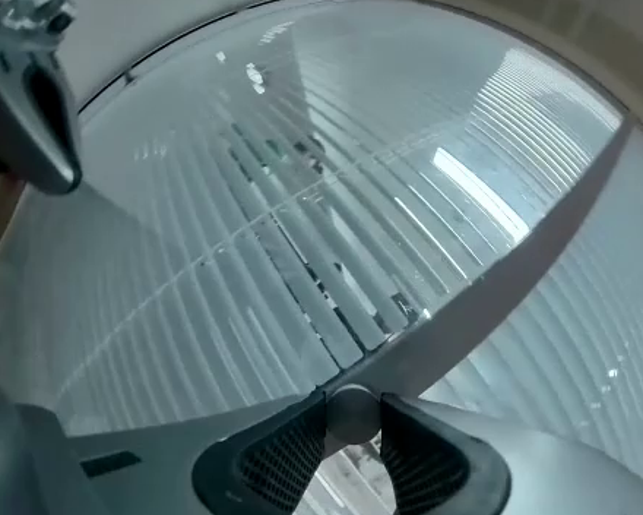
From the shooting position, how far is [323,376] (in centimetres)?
12.8

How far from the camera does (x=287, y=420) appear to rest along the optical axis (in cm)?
7.0

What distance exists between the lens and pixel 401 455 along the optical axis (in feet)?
0.23

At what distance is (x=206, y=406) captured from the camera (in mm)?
132

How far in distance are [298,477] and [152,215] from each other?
0.28m

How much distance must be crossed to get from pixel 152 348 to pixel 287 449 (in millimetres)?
156

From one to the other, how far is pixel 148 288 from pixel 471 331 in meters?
0.27

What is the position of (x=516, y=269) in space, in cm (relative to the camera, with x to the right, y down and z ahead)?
(14.1, 0.6, 12.4)

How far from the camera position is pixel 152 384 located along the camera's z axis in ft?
0.47

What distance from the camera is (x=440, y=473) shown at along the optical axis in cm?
4.5

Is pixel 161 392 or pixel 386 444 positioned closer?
pixel 386 444

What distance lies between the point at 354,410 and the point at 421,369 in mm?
45

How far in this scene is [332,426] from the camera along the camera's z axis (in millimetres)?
94

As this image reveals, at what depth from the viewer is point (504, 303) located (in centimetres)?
11.6

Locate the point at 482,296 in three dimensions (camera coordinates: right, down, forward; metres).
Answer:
(0.106, 0.024, 0.121)

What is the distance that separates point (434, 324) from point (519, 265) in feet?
0.28

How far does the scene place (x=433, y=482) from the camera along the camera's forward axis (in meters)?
0.05

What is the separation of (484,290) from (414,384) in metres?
0.08

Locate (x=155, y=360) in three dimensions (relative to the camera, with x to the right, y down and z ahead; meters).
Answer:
(-0.139, 0.080, 0.151)
